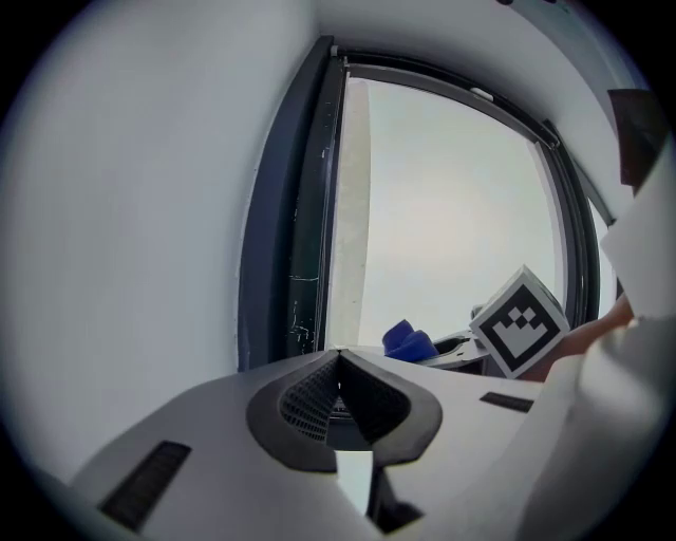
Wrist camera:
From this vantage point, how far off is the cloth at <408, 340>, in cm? approximately 19.2cm
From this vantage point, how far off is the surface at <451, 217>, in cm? approximately 28.1cm
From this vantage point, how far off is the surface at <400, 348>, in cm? approximately 18.8cm
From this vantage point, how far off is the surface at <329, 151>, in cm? approximately 18.1cm
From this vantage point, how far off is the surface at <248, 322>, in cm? approximately 13.9cm
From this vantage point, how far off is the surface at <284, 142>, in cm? approximately 15.2cm
